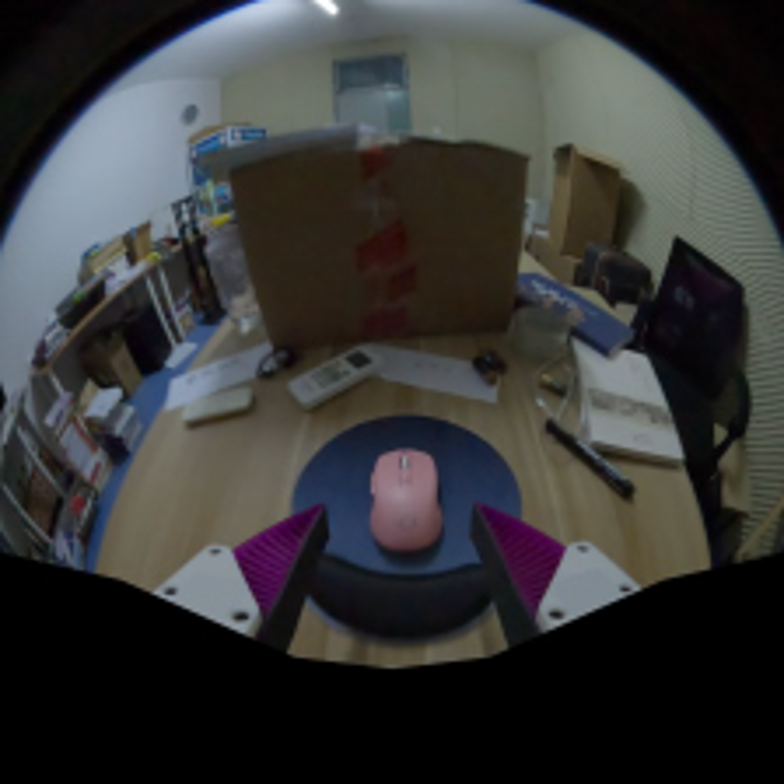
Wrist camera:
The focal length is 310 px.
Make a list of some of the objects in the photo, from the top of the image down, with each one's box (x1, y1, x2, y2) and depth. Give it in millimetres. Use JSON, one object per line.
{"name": "cardboard box", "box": [231, 130, 528, 350], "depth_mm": 378}
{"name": "cardboard box", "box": [550, 144, 620, 259], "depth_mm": 1293}
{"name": "cardboard box", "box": [528, 231, 581, 284], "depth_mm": 1730}
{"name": "blue book", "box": [518, 273, 634, 357], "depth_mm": 459}
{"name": "clear plastic cup", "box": [511, 304, 570, 364], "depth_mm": 422}
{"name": "white book", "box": [570, 340, 682, 466], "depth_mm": 331}
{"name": "white paper sheet", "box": [371, 343, 497, 402], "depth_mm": 440}
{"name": "white paper sheet", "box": [164, 343, 273, 410], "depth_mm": 462}
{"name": "white remote control", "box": [287, 346, 382, 410], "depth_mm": 429}
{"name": "white remote control", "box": [182, 385, 252, 424], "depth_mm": 393}
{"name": "dark blue mouse pad", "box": [294, 416, 522, 578], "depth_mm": 304}
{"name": "black marker pen", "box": [546, 416, 634, 500], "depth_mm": 300}
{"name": "pink computer mouse", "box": [371, 448, 441, 553], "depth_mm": 268}

